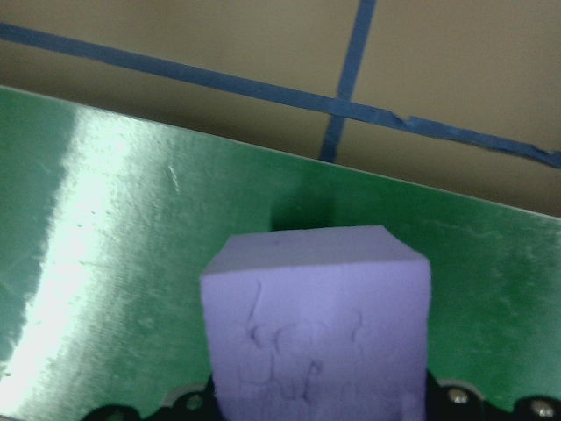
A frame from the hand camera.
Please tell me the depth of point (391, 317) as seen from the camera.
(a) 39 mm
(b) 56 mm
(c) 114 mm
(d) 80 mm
(c) 114 mm
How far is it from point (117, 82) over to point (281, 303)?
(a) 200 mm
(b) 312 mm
(a) 200 mm
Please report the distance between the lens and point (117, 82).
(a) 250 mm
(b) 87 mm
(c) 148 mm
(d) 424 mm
(a) 250 mm
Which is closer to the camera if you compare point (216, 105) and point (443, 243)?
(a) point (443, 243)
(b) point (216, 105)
(a) point (443, 243)
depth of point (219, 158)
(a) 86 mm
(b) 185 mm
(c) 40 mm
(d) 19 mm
(b) 185 mm
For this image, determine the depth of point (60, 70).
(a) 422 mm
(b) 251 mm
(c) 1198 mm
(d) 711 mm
(b) 251 mm
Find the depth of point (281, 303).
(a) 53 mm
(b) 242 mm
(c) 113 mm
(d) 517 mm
(c) 113 mm
